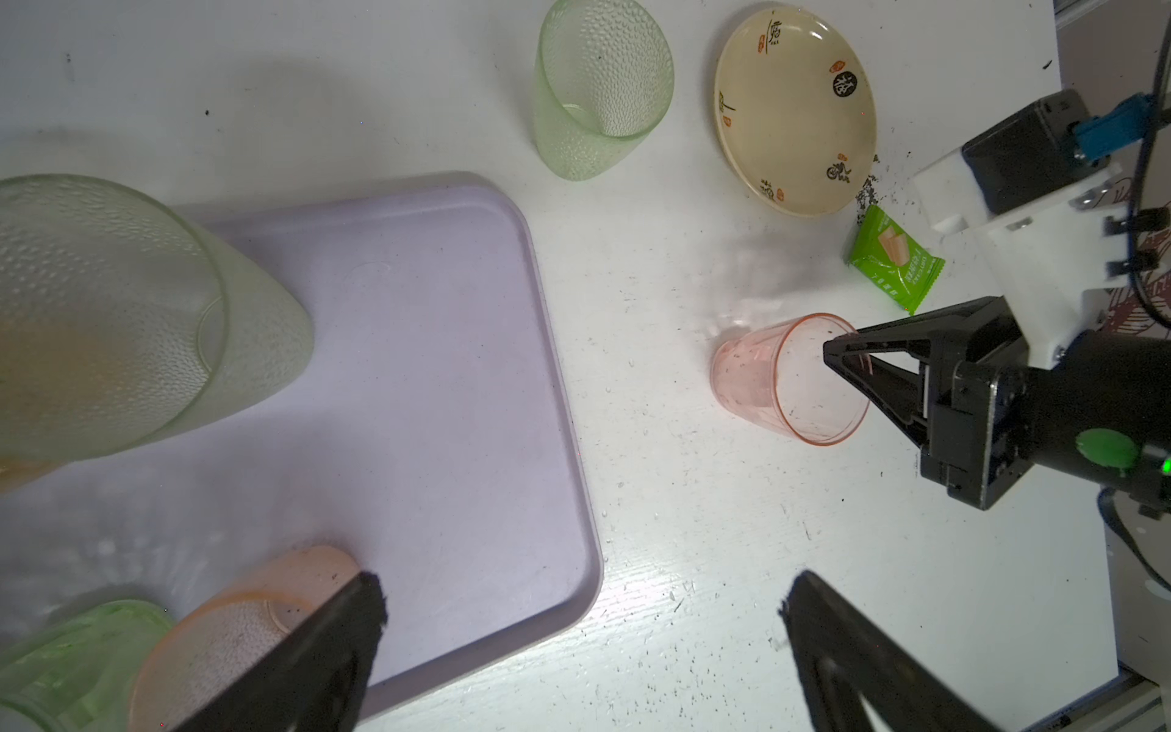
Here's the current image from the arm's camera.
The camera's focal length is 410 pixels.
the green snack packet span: 7.7 cm
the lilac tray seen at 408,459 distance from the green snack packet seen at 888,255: 39.1 cm
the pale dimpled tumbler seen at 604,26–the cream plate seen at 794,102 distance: 19.3 cm
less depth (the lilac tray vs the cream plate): The lilac tray
